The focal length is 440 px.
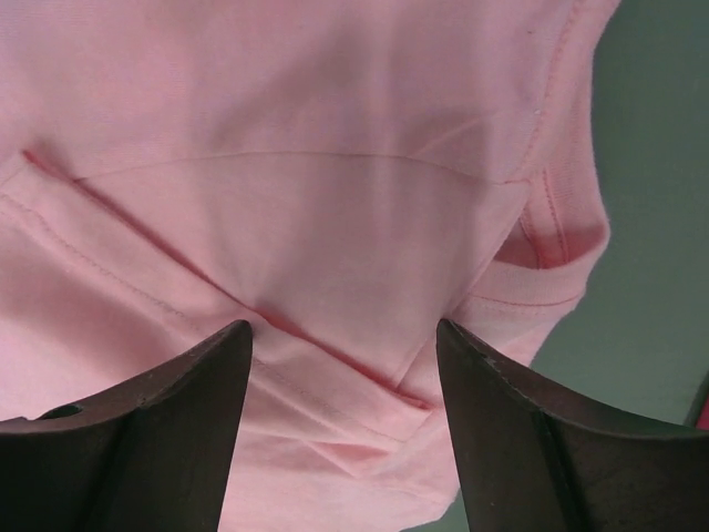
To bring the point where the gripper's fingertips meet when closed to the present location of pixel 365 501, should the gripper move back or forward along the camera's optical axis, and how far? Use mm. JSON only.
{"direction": "forward", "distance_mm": 52}

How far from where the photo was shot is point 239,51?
0.114 m

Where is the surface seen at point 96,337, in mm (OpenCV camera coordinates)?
(-93, 24, 155)

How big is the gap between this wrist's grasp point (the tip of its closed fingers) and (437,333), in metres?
0.033

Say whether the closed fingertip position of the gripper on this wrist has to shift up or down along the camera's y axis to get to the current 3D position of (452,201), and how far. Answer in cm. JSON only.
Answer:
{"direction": "up", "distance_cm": 4.1}

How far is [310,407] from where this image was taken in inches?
6.56

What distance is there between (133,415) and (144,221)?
0.280 feet

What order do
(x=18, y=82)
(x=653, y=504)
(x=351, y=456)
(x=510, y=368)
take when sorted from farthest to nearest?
(x=351, y=456) → (x=18, y=82) → (x=510, y=368) → (x=653, y=504)

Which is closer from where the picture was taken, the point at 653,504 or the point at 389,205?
the point at 653,504

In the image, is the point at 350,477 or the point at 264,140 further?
the point at 350,477

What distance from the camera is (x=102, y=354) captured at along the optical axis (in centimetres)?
15.7

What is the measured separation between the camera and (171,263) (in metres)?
0.144

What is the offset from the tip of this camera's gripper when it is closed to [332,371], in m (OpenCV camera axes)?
(-0.004, 0.018, 0.012)

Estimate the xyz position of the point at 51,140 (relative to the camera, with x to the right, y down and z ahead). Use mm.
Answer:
(-90, -39, 128)

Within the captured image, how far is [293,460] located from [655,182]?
6.72 inches

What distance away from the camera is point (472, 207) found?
0.427 ft

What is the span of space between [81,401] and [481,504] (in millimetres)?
88

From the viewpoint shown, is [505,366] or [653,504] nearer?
[653,504]

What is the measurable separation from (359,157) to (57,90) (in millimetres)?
87

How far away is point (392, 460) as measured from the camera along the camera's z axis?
0.594 feet

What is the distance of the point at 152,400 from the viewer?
7.9cm

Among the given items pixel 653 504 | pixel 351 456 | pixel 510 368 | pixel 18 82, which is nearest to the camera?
pixel 653 504

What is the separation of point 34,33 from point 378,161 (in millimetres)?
98

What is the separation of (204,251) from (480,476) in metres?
0.105

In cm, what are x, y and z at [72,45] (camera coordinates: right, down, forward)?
(-7.6, -6.0, 11.5)

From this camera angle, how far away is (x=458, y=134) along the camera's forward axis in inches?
4.82

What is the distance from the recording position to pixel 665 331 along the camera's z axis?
0.159 meters
